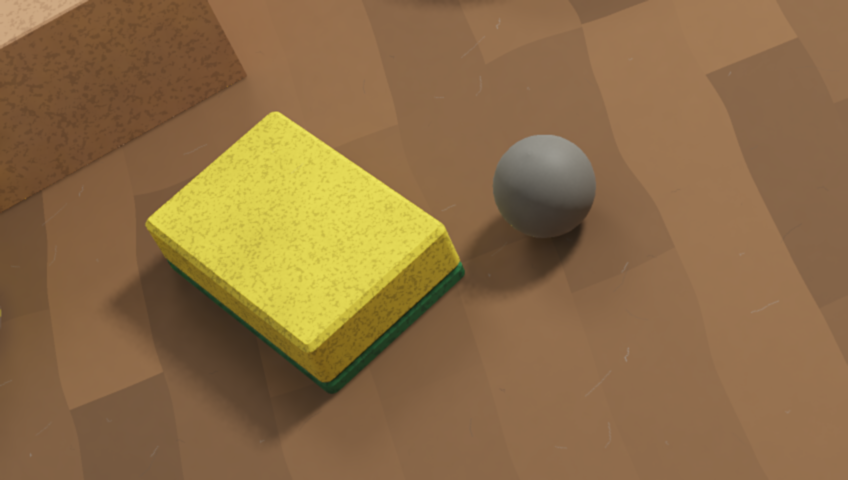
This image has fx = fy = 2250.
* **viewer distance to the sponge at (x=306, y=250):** 786 mm.
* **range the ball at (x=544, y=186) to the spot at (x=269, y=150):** 114 mm.
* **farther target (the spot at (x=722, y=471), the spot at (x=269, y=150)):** The spot at (x=269, y=150).
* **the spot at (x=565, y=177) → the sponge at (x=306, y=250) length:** 95 mm.
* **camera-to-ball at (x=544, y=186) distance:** 766 mm.
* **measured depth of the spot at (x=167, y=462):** 781 mm.
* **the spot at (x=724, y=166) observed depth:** 789 mm.
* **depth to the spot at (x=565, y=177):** 767 mm.
